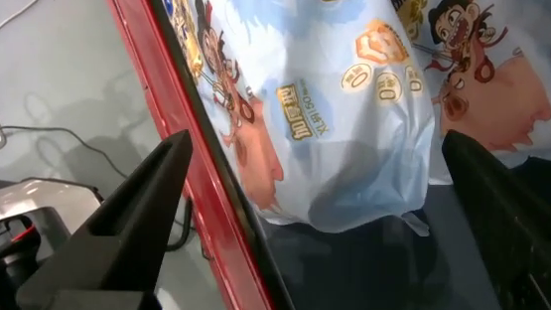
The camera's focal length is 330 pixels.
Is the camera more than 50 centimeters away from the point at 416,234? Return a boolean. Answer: false
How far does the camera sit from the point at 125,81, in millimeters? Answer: 1162 millimeters.
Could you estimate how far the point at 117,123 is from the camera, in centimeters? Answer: 113.6 centimeters from the camera.
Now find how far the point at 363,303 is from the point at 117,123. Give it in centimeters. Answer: About 114.1 centimeters.
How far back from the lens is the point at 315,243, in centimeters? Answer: About 18.6 centimeters from the camera.
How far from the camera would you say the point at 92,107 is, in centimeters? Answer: The camera is 113.4 centimeters from the point at 92,107.
